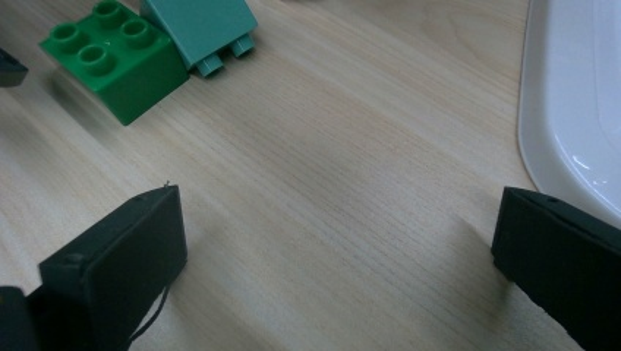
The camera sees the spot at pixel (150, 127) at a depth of 119 millimetres.
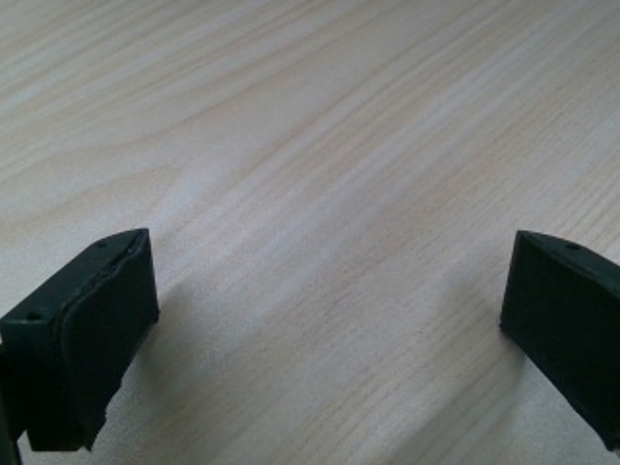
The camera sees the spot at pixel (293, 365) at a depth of 97 millimetres.
